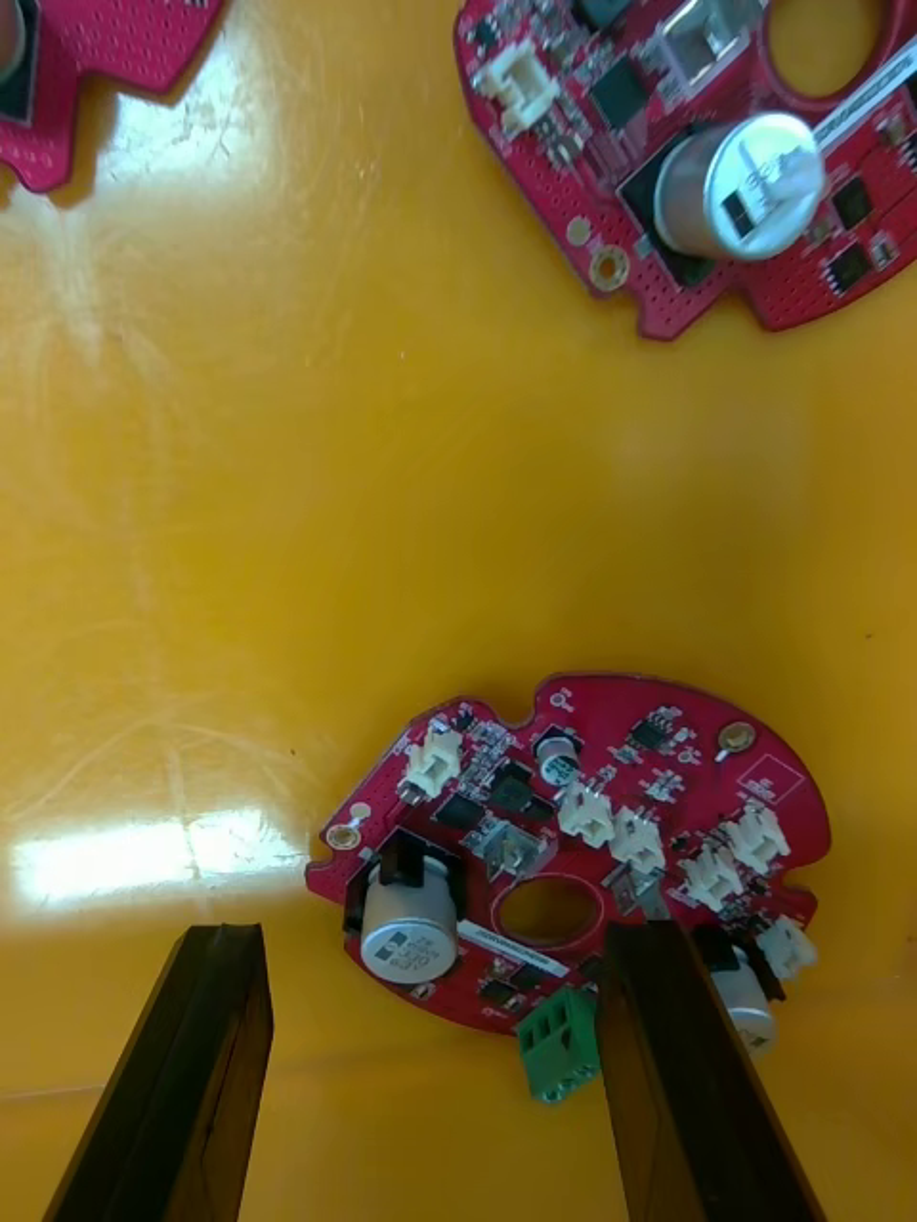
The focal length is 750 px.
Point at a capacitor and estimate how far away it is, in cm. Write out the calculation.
Position in the image: (753, 188)
Edge pixels: (653, 217), (824, 169)
Size in pixels = sqrt((824 - 653)^2 + (217 - 169)^2) = 178 px
Real size ≈ 2.1 cm
Distance = focal length * real size / size in pixels = 750 * 2.1 / 178 = 8.8 cm
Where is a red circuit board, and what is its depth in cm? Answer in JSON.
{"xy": [698, 787], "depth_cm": 12.9}
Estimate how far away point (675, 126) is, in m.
0.10
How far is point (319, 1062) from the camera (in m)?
0.16
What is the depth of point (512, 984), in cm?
14.9
